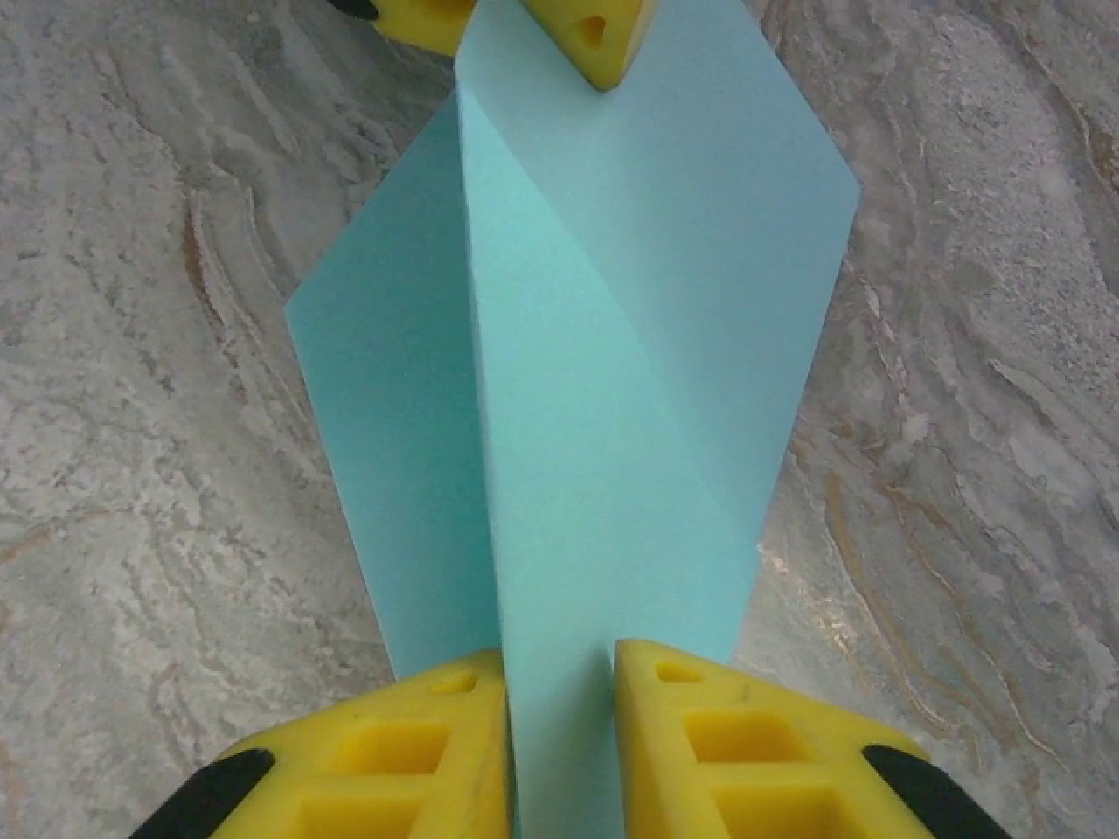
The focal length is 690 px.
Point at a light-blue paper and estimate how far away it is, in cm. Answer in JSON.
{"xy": [556, 332], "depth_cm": 9.2}
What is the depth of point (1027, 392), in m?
0.17
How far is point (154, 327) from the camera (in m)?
0.12
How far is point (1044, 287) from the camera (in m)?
0.18
